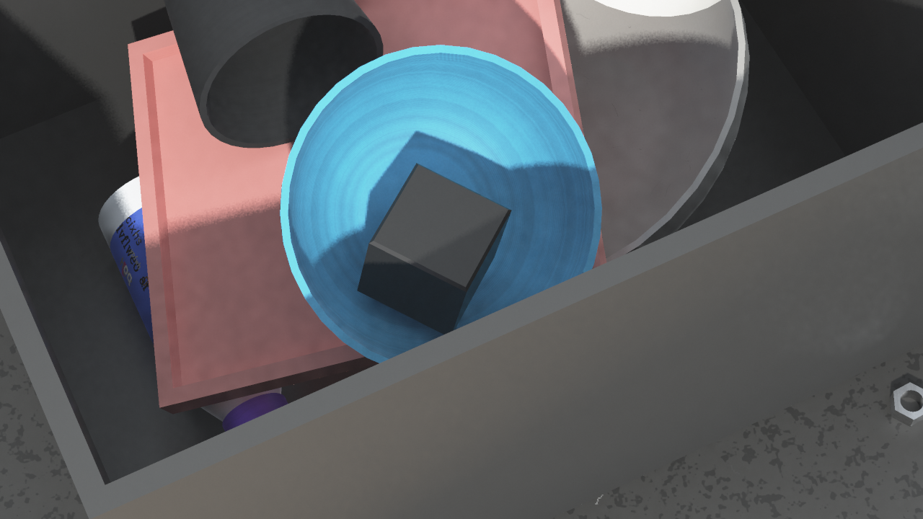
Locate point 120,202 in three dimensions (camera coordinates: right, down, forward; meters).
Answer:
(-0.153, -0.026, 0.866)

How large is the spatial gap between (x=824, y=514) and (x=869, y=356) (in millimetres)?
75

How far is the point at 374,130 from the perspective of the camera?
770 millimetres

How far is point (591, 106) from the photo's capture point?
887 millimetres

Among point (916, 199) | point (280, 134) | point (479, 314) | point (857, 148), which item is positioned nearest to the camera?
point (916, 199)

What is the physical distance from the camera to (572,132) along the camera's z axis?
0.752 meters

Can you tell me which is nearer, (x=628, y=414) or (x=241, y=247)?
(x=628, y=414)

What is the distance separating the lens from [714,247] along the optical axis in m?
0.674

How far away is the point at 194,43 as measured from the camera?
78.8 centimetres

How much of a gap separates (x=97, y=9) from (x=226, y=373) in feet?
0.629

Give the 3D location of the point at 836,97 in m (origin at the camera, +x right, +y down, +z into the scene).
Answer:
(0.179, -0.077, 0.918)

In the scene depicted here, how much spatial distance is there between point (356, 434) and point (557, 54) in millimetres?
213

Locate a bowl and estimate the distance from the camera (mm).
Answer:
(453, 138), 782 mm

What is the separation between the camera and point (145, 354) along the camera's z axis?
0.887m

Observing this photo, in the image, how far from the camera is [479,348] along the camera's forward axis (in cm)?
65.2

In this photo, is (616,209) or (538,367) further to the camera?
(616,209)

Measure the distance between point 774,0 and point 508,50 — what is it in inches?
7.17

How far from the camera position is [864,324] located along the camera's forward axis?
827mm
